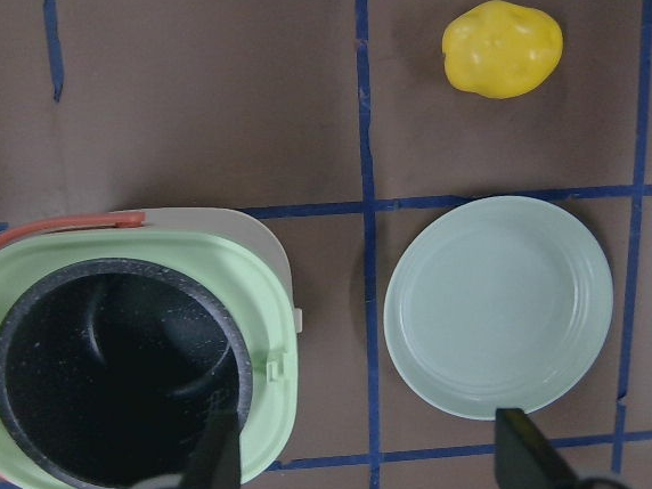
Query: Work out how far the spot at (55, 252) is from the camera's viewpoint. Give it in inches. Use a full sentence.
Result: The distance from the camera to the spot at (55, 252) is 11.1 in.
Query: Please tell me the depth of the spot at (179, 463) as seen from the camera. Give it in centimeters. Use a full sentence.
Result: The spot at (179, 463) lies at roughly 32.0 cm from the camera.
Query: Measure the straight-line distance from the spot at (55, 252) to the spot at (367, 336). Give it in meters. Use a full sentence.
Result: Measured in 3D, the distance from the spot at (55, 252) to the spot at (367, 336) is 0.276 m.
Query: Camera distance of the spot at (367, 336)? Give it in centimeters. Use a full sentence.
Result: The distance between the lens and the spot at (367, 336) is 47.5 cm.
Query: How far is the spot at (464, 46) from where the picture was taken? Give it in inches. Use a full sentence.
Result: Looking through the camera, the spot at (464, 46) is about 15.2 in away.
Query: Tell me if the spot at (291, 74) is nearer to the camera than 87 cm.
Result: yes
